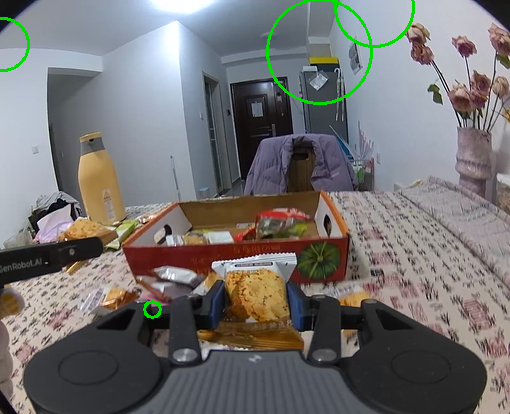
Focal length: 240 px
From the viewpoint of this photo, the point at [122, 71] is 2.36 metres away.
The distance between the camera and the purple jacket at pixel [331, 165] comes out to 1.19 metres.
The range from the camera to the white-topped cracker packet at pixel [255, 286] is 0.13 metres.
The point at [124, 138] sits 2.74 metres from the camera.
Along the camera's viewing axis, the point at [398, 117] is 1.21 metres out.
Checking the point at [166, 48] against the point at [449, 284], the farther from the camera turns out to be the point at [166, 48].
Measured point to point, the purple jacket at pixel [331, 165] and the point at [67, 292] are 1.24 metres apart.
